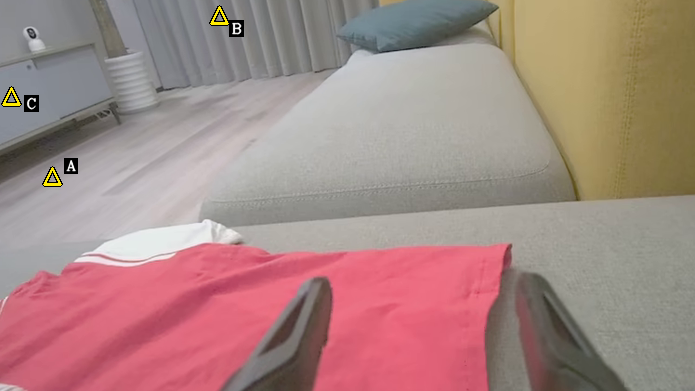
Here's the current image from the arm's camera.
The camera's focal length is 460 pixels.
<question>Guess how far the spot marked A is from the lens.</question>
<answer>~7.7 ft</answer>
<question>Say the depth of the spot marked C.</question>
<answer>~8.2 ft</answer>
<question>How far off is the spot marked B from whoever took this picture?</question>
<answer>~12.9 ft</answer>
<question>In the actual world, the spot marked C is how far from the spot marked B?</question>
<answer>~5.9 ft</answer>
